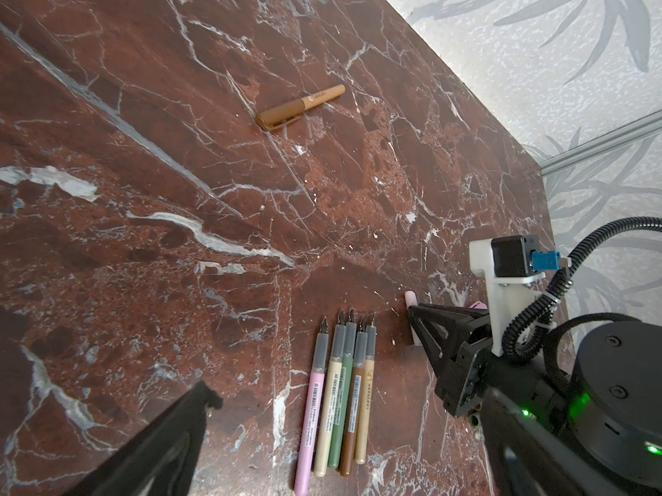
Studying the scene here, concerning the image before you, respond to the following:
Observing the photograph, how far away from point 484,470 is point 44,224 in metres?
0.486

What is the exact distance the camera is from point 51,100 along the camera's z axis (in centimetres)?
18.7

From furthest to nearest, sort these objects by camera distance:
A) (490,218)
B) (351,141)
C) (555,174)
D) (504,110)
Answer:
(555,174)
(504,110)
(490,218)
(351,141)

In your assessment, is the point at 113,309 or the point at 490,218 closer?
the point at 113,309

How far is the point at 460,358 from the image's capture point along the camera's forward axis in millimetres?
223

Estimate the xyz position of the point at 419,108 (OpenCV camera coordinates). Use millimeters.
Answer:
(149, -217, 457)

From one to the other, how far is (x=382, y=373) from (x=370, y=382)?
2.9 centimetres

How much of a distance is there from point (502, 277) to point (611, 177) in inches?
30.97

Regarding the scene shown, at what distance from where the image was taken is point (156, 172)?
21.2 centimetres

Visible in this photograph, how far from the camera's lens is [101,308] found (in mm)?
177

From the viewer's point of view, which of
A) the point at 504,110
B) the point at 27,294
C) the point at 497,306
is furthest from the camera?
the point at 504,110

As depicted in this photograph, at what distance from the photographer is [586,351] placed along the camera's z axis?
15.2 centimetres

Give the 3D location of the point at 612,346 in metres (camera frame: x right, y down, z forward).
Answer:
(0.156, 0.051, 0.147)

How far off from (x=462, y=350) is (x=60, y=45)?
1.169 feet

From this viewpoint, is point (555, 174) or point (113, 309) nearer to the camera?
point (113, 309)

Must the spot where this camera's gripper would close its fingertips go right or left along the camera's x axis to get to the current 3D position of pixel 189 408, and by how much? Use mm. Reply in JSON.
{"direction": "left", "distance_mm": 47}

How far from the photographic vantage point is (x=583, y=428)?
0.152m

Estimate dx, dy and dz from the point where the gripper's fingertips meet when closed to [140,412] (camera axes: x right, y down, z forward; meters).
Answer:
(-0.120, 0.044, 0.082)

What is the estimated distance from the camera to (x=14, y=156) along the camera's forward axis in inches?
6.75

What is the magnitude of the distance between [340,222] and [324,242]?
33mm

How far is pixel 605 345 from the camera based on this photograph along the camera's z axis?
149 millimetres

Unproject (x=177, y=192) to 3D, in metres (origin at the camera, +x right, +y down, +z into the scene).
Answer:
(-0.116, -0.040, 0.217)

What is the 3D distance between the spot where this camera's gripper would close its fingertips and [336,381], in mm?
160

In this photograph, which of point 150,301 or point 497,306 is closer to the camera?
point 150,301

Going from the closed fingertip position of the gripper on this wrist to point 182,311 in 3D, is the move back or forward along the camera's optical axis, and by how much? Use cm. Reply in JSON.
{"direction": "forward", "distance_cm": 10.6}

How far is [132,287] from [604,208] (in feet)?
3.248

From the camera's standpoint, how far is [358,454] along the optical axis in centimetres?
24.2
